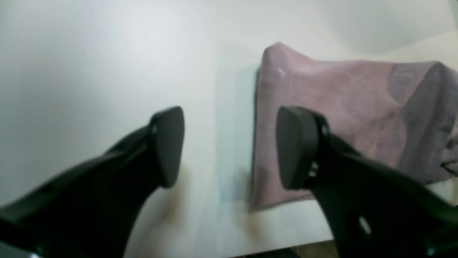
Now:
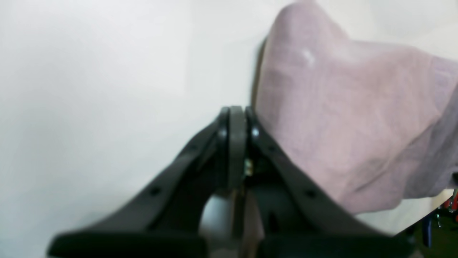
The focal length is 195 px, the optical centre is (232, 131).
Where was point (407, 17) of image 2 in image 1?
[366, 44]
